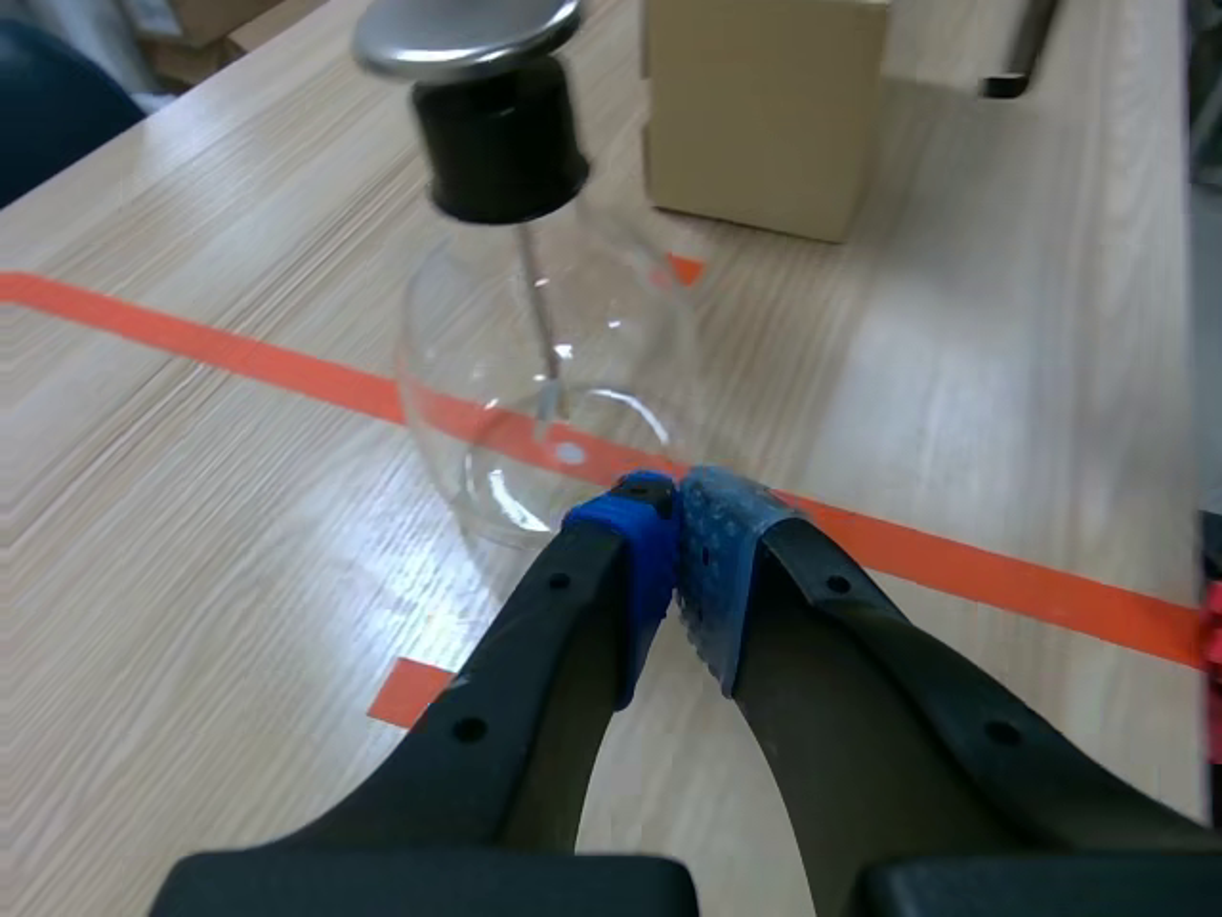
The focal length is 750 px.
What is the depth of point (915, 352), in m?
0.300
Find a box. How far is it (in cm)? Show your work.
Location: (766, 86)
Edge pixels: (650, 121), (875, 121)
Size in the image = 875 − 650 = 225 px
Physical size ≈ 9.9 cm
Depth = focal length × physical size ÷ size in the image = 750 × 9.9 ÷ 225 = 33.0 cm
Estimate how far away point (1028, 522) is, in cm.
24.6
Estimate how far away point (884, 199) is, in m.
0.366
